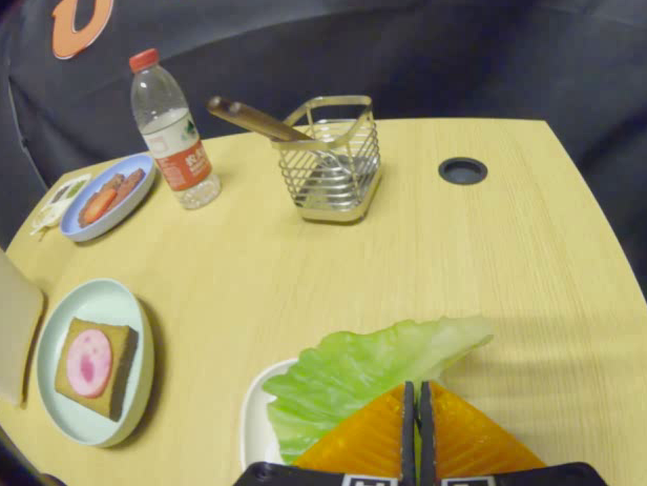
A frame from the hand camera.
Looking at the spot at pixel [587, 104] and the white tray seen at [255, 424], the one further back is the spot at pixel [587, 104].
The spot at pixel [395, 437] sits 9 cm from the camera.
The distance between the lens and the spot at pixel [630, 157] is 46 cm.
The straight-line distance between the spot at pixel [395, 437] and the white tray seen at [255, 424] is 14 cm.
